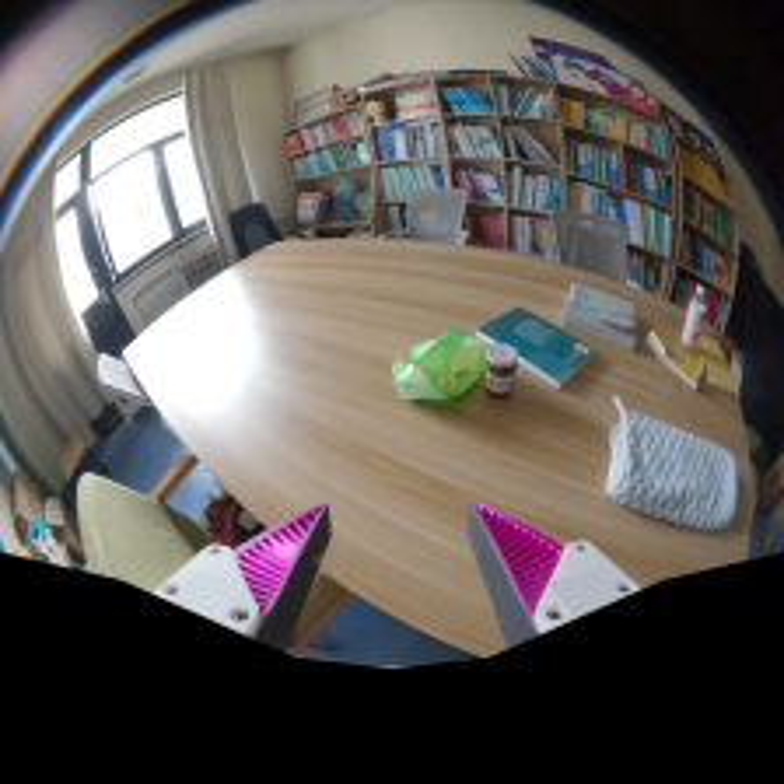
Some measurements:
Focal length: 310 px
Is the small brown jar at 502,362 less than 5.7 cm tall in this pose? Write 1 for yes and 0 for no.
0
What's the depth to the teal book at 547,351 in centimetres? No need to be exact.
The z-distance from the camera to the teal book at 547,351 is 60 cm.
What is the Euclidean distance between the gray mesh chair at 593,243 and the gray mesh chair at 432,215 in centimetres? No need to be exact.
The distance of the gray mesh chair at 593,243 from the gray mesh chair at 432,215 is about 114 cm.
